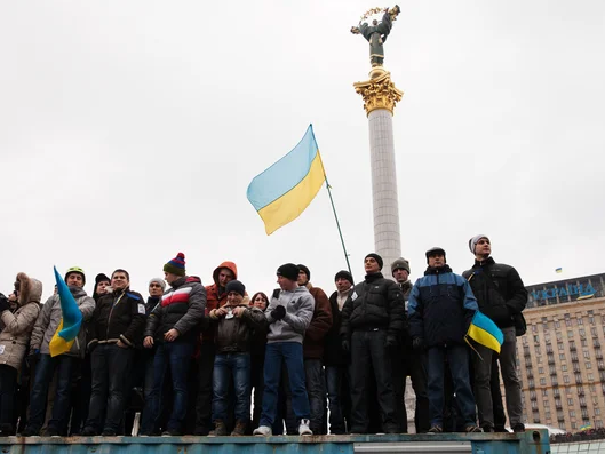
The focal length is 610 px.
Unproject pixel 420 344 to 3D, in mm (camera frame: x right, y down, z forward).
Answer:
(1216, 1216, 6378)

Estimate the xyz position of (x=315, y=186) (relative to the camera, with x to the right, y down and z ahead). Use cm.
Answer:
(19, -62, 955)

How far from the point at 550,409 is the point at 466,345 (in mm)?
82897

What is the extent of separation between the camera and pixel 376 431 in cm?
673

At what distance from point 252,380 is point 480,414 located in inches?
102

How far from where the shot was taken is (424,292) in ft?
21.6

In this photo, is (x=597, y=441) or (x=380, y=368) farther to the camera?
(x=597, y=441)

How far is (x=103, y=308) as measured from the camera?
23.6 feet

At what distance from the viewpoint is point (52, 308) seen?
23.9 feet

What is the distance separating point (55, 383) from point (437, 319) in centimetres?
436

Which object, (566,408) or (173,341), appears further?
(566,408)

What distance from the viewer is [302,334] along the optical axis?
22.3 feet

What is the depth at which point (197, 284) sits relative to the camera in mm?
7237

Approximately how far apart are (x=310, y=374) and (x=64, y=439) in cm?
262

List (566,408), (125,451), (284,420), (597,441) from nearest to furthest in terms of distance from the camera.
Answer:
(125,451) < (284,420) < (597,441) < (566,408)

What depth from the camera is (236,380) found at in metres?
6.66

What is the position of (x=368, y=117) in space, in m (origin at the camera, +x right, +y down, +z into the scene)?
(2.69, -4.45, 24.99)

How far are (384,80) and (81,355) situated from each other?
66.7 ft

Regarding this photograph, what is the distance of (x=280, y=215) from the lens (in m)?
9.16

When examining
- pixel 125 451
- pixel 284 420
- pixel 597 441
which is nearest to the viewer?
pixel 125 451

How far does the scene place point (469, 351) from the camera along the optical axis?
21.2ft

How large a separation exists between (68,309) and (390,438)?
3.82m

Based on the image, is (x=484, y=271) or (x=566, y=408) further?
(x=566, y=408)
